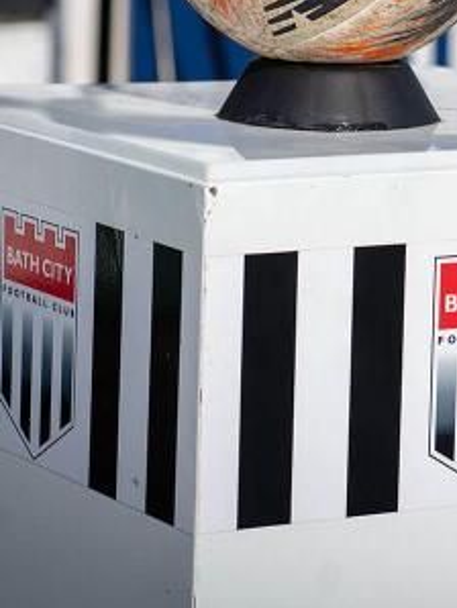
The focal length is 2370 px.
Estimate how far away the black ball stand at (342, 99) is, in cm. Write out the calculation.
Endpoints: (218, 114), (439, 118)
Real span ≈ 26.9 cm
Apparent span = √((439 - 218)² + (118 - 114)²) = 221 px
Depth = focal length × real span / apparent span = 2370 × 26.9 / 221 = 288.5 cm
